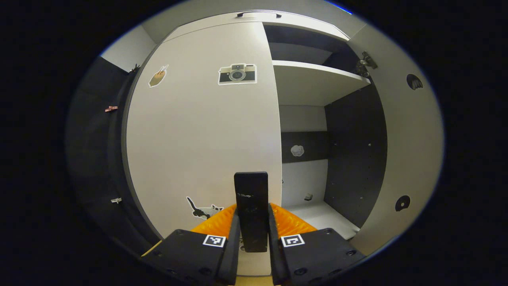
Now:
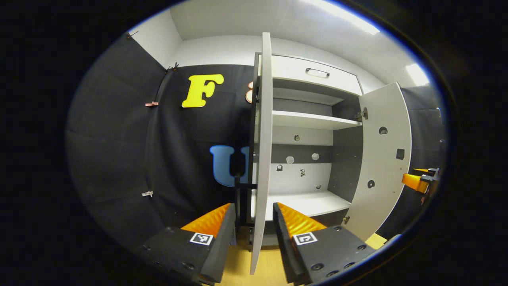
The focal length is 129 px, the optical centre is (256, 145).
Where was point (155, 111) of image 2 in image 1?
[115, 115]
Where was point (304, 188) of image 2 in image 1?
[287, 201]
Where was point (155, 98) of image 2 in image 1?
[115, 102]
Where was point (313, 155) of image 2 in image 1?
[294, 149]
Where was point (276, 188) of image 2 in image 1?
hidden
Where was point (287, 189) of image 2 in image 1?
hidden
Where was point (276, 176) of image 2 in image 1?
hidden
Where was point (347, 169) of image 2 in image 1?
[354, 169]
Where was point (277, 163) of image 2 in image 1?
hidden
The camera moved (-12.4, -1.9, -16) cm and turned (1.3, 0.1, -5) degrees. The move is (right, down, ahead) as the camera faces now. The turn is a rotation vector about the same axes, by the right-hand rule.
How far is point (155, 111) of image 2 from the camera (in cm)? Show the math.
In image 1: (115, 115)
Lens distortion: too large to triangulate
Depth ≈ 39.4 cm
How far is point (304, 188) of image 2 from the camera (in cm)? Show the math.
In image 1: (287, 201)
Lens distortion: too large to triangulate
Depth ≈ 44.7 cm
